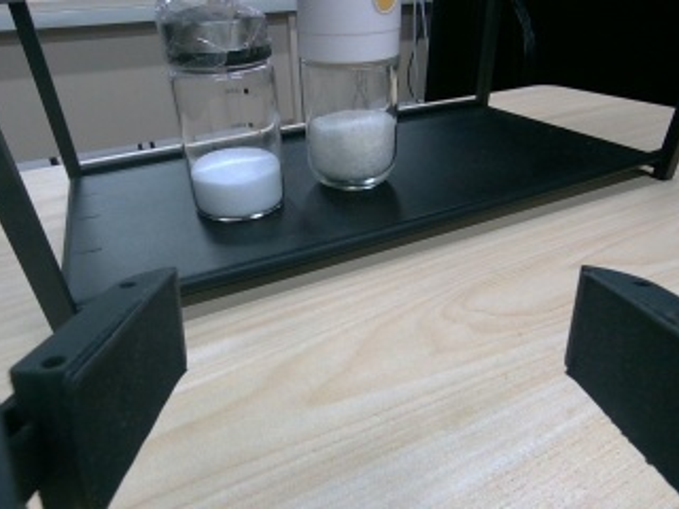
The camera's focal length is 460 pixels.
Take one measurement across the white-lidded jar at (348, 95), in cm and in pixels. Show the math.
Actual size: about 5.7 cm
Endpoints: (302, 95), (395, 95)
Size in the image = 395 - 302 = 93 px
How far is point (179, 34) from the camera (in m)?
0.22
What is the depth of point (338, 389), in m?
0.17
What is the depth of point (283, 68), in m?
1.61
